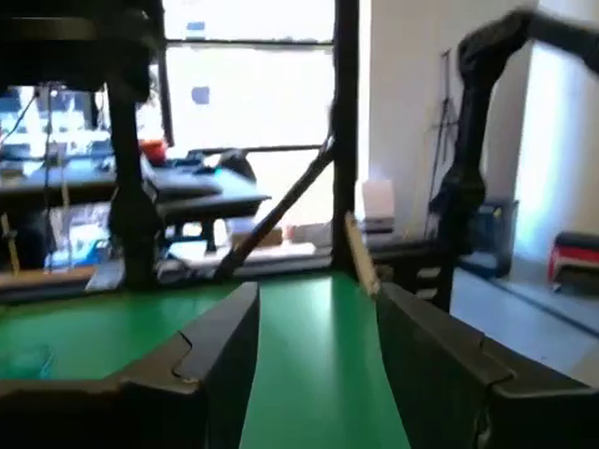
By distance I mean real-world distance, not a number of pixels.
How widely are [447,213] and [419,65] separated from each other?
3.081 m

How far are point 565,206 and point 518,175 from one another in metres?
0.450

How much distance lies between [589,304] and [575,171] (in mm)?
996

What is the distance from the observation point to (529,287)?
110.27 inches

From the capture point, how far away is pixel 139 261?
2.176 ft

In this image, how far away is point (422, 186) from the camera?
3.764 metres

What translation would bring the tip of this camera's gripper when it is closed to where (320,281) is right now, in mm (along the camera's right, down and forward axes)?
(29, 80, 606)

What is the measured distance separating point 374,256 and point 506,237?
8.626 ft

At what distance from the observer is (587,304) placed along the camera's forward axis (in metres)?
2.521

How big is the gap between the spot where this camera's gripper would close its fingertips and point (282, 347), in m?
0.425

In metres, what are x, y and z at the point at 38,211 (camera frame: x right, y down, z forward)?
(-0.617, -0.031, 0.926)

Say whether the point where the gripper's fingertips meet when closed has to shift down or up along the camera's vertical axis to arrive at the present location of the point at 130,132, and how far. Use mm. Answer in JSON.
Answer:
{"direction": "up", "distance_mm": 159}

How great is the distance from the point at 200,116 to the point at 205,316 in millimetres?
3549

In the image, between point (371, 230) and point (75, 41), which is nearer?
point (75, 41)

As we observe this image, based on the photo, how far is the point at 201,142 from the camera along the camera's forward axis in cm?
345.8

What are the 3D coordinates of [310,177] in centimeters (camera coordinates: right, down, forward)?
(1.8, -8.2, 71.1)

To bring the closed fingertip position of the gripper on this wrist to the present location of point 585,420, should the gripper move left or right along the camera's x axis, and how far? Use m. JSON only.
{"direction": "right", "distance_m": 0.024}

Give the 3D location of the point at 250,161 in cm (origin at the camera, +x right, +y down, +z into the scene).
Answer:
(-44.5, -56.3, 361.4)

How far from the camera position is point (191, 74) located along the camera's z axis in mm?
3304

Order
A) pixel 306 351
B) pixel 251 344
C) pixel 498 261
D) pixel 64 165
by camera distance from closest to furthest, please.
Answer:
pixel 251 344 → pixel 306 351 → pixel 64 165 → pixel 498 261

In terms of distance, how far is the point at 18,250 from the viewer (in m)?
2.140

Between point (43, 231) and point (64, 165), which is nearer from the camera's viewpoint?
point (64, 165)

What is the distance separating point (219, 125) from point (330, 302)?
3.079 meters

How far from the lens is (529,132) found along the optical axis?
10.574 ft

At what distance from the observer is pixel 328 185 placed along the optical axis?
2.679ft

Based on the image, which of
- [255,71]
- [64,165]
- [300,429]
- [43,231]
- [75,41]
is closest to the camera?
[75,41]

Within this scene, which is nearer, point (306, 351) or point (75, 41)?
point (75, 41)
